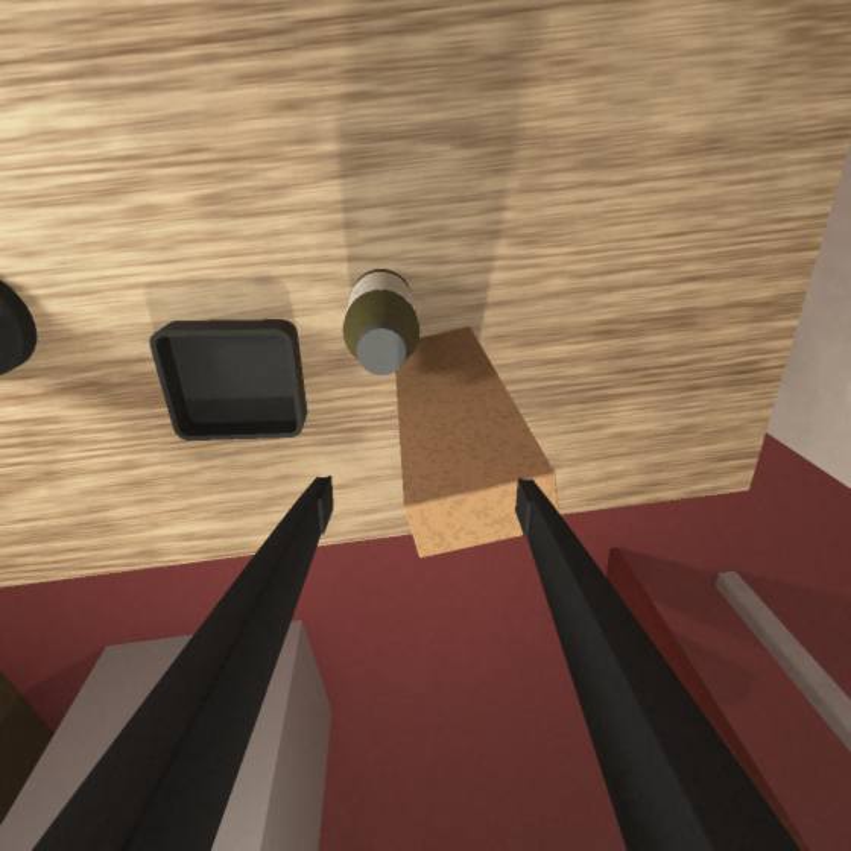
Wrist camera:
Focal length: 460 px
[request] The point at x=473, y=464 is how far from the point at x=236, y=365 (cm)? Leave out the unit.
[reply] 27.5
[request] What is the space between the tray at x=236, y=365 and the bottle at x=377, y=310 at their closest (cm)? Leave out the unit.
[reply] 5.3
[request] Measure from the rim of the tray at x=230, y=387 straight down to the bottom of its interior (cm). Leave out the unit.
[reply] 2.5
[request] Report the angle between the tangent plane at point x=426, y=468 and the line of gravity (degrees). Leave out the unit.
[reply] 0
